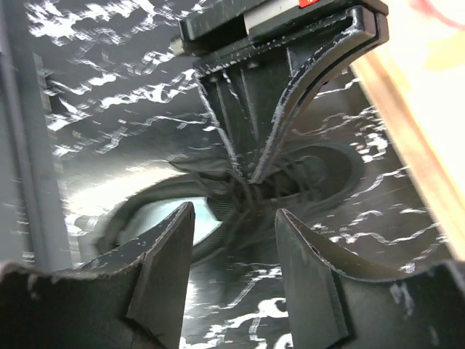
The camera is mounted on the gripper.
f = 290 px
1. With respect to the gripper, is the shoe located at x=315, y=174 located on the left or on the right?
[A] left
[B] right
B
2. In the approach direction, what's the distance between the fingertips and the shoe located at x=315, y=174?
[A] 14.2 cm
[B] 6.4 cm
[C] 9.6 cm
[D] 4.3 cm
C
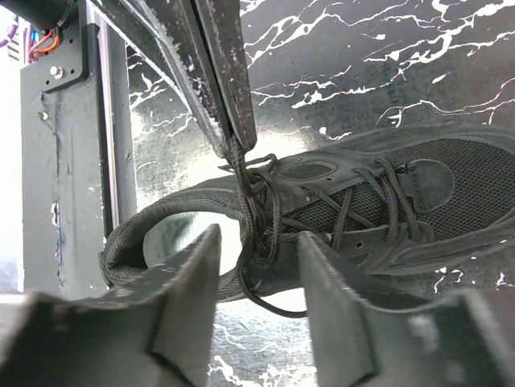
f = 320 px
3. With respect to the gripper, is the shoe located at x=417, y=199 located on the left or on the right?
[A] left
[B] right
B
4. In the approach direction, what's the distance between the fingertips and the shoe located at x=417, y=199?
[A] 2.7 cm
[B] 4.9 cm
A
